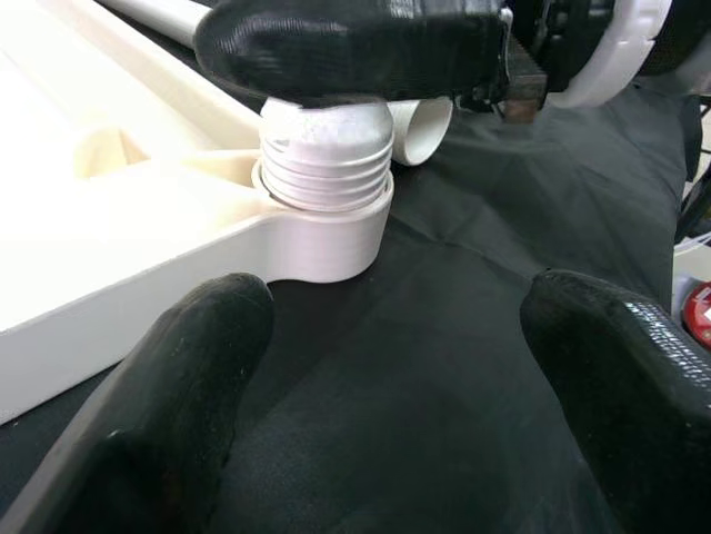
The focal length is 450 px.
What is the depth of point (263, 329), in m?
0.094
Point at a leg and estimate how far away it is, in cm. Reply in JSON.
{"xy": [328, 155], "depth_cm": 13.5}
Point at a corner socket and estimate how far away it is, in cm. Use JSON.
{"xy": [323, 228], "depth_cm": 15.8}
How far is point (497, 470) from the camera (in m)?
0.150
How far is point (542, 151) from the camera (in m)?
0.327
